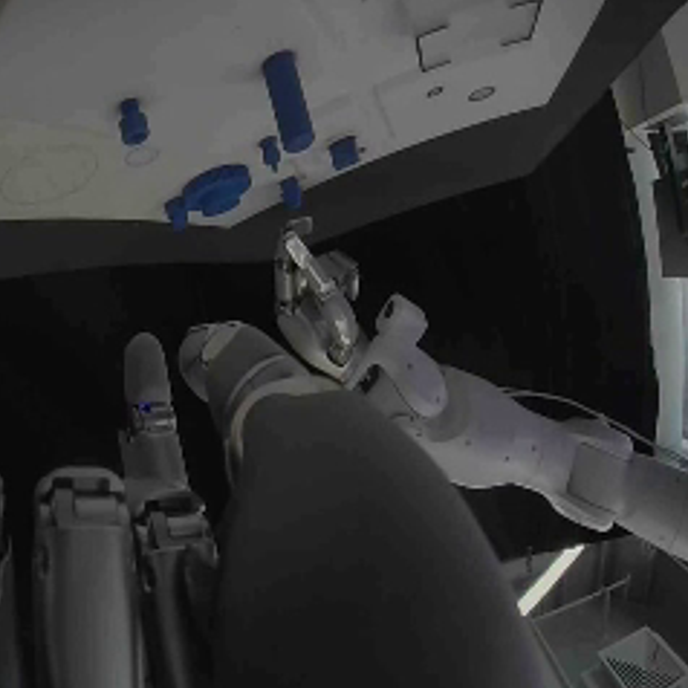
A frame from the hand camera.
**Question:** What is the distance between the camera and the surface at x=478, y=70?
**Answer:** The estimated depth of the surface at x=478, y=70 from the camera is 0.263 m.

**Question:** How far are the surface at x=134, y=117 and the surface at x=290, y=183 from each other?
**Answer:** The estimated distance from the surface at x=290, y=183 to the surface at x=134, y=117 is 0.242 m.

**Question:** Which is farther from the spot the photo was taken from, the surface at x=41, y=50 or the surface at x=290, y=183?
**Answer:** Measured from the camera, the farther of the surface at x=41, y=50 and the surface at x=290, y=183 is the surface at x=290, y=183.

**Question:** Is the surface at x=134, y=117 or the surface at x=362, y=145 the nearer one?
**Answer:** Of the surface at x=134, y=117 and the surface at x=362, y=145, the lower depth value goes to the surface at x=134, y=117.

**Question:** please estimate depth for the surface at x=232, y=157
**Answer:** Along the camera's viewing axis, the surface at x=232, y=157 is 0.287 m out.

